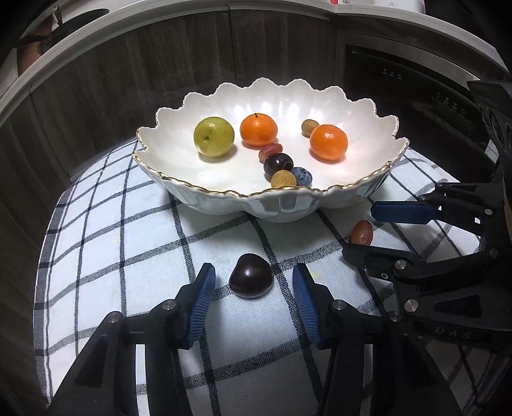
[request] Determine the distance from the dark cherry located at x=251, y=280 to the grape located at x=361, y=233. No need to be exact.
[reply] 90 mm
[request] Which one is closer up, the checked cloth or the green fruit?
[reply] the checked cloth
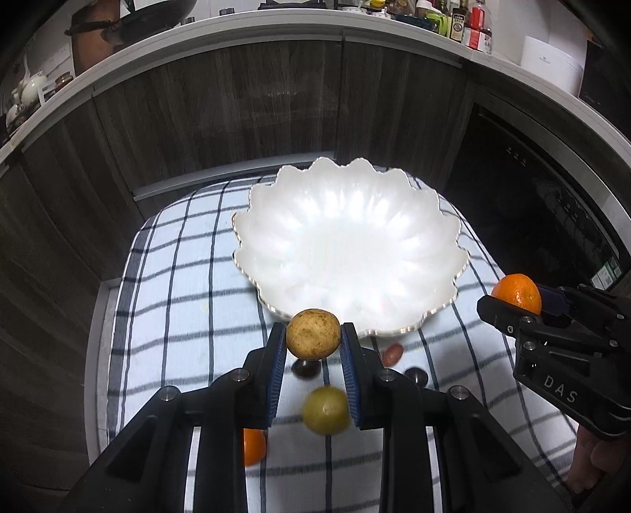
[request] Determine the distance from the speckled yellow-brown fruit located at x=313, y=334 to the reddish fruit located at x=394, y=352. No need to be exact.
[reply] 163 mm
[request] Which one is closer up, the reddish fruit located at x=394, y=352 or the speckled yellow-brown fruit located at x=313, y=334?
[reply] the speckled yellow-brown fruit
